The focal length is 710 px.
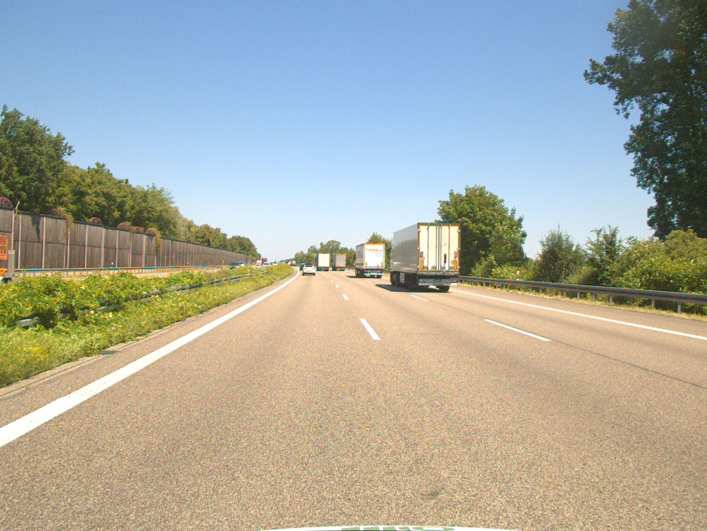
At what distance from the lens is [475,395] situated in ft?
28.2

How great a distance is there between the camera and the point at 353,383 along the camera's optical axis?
923 cm

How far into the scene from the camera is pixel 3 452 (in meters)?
5.81

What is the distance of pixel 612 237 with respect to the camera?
1526 inches

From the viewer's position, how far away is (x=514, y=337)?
15598 millimetres

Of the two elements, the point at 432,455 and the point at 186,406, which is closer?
the point at 432,455

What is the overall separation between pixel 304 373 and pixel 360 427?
3369 mm

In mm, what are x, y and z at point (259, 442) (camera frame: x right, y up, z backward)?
(-813, -1463, -6204)

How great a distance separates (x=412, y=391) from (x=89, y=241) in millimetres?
75747

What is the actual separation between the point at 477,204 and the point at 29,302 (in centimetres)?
6151

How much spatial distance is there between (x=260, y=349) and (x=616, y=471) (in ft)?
27.3

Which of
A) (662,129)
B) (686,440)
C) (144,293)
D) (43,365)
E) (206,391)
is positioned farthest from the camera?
(662,129)

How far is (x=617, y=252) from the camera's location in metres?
38.7

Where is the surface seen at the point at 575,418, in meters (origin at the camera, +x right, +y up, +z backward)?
(2.26, -1.48, -7.25)

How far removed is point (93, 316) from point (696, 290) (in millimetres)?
21004

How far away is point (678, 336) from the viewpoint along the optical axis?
16.2m

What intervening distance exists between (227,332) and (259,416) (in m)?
9.05

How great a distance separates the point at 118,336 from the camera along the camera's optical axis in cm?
1401

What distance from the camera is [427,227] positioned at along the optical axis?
137 feet

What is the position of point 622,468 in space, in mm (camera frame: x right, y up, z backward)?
(2040, -1465, -5394)

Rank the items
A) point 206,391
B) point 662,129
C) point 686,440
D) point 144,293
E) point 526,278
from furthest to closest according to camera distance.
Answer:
point 662,129 → point 526,278 → point 144,293 → point 206,391 → point 686,440

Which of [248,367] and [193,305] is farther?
[193,305]

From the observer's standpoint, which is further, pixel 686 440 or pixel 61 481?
pixel 686 440
